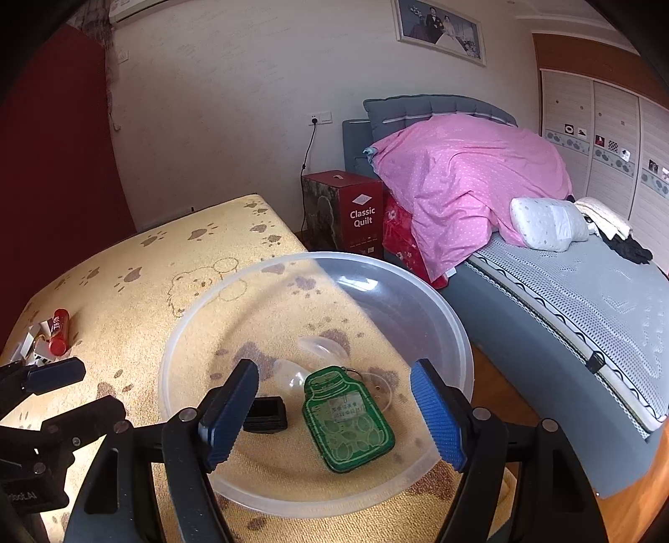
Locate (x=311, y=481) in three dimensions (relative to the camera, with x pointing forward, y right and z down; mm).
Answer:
(124, -15, 111)

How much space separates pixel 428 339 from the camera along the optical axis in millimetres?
190

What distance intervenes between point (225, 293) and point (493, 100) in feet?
9.76

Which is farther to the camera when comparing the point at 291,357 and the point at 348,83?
the point at 348,83

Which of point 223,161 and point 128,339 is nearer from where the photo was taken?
point 128,339

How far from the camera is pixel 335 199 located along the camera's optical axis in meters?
1.26

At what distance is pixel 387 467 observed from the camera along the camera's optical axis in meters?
0.13

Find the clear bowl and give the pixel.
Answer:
(456, 334)

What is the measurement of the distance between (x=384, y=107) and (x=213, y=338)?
1706 millimetres

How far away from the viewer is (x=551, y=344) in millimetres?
637

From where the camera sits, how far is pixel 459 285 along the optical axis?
1.02 meters

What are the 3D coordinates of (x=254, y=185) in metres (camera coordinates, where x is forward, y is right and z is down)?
(1.533, -0.533, -0.721)

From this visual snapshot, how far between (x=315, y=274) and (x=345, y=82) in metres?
1.78

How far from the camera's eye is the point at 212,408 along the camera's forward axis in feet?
0.25

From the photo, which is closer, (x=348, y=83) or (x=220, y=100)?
(x=220, y=100)

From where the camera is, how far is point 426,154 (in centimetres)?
98.8

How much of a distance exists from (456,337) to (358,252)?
132.0 cm

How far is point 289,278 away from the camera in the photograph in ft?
0.93
